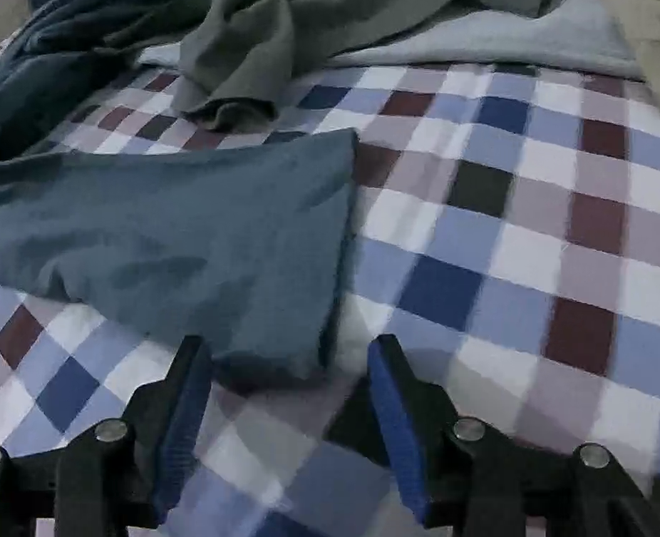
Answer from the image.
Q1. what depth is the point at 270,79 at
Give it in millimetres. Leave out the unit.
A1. 208

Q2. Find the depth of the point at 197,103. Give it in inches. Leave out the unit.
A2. 8.5

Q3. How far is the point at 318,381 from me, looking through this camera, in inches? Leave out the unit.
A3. 5.0

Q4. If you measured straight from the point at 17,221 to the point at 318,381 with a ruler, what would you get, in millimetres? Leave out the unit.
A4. 190

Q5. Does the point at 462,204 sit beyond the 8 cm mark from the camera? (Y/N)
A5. Y

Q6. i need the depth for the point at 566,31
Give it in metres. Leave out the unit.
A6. 0.196

